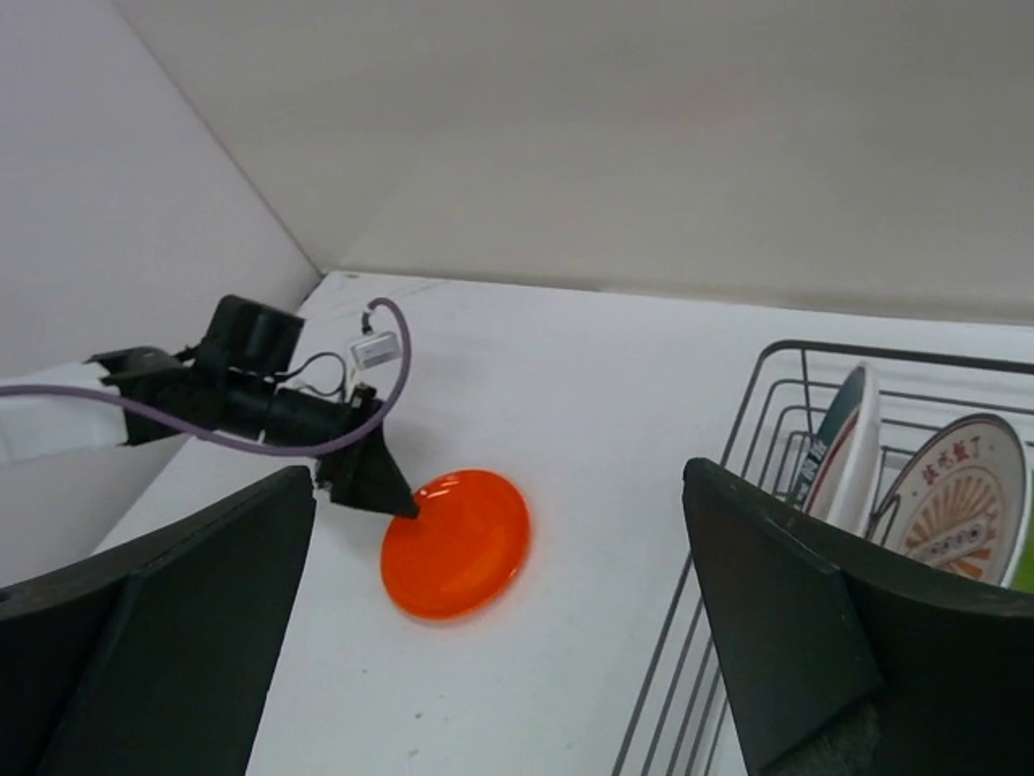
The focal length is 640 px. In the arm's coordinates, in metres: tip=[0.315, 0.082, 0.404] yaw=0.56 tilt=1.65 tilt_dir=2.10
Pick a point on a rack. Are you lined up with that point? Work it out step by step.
Rack: pixel (680, 731)
Going straight down, the gripper lands: below the picture
Error right in the picture ≈ -0.007 m
Error up in the picture ≈ 0.053 m
Picture right, in the arm's axes = (cos(yaw), sin(yaw)) = (cos(0.56), sin(0.56)) = (0.847, 0.531)
Picture up, in the arm's axes = (-sin(yaw), cos(yaw)) = (-0.531, 0.847)
Move = error right × picture right + error up × picture up = -0.007 × (0.847, 0.531) + 0.053 × (-0.531, 0.847) = (-0.034, 0.041) m
New position = tip + move = (0.315, 0.082) + (-0.034, 0.041) = (0.281, 0.123) m
Distance to move = √((-0.034)² + 0.041²) = 0.053 m
Lined up (within 0.02 m)? 0.053 ≥ 0.02, so no
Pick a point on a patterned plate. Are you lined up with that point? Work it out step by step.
Patterned plate: pixel (954, 513)
Going straight down, the gripper lands: below the picture
Error right in the picture ≈ 0.187 m
Error up in the picture ≈ 0.125 m
Picture right, in the arm's axes = (cos(yaw), sin(yaw)) = (cos(0.56), sin(0.56)) = (0.847, 0.531)
Picture up, in the arm's axes = (-sin(yaw), cos(yaw)) = (-0.531, 0.847)
Move = error right × picture right + error up × picture up = 0.187 × (0.847, 0.531) + 0.125 × (-0.531, 0.847) = (0.092, 0.205) m
New position = tip + move = (0.315, 0.082) + (0.092, 0.205) = (0.407, 0.287) m
Distance to move = √(0.092² + 0.205²) = 0.225 m
Lined up (within 0.02 m)? 0.225 ≥ 0.02, so no
